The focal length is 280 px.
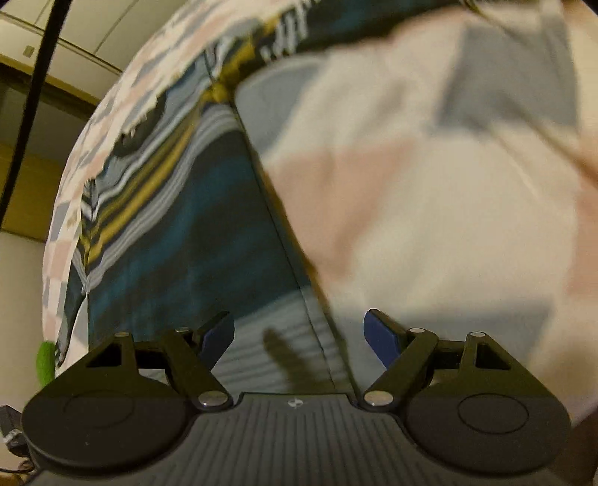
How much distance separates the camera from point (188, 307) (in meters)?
0.228

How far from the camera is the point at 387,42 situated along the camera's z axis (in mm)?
192

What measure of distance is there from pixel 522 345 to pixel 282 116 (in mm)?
251

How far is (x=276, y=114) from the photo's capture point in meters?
0.237

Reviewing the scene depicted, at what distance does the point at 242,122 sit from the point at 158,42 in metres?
0.856

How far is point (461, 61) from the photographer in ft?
0.495

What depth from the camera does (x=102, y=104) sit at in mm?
879

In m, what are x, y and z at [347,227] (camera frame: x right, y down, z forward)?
(0.030, -0.017, 0.173)

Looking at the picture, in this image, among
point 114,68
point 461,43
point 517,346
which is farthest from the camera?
point 114,68

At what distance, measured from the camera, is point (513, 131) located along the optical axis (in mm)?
127

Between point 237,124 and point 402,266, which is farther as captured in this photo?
point 237,124

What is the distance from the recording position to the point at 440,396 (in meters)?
0.053

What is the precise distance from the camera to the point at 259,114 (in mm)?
248

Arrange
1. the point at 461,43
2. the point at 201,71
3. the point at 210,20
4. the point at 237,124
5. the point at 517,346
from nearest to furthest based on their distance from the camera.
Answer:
the point at 517,346
the point at 461,43
the point at 237,124
the point at 201,71
the point at 210,20

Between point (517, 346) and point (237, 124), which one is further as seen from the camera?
point (237, 124)

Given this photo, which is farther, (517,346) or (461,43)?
(461,43)

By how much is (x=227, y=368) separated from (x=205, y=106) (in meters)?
0.265

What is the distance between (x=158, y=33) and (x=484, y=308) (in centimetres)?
128.4

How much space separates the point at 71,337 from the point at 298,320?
2.097 feet

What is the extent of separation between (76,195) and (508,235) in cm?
95.3

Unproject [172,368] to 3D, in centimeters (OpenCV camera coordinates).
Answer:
(-3.7, 3.3, 7.2)

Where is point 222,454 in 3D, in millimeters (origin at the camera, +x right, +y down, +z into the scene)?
(-14, 37, 40)

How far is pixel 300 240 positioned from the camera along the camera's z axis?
190 millimetres
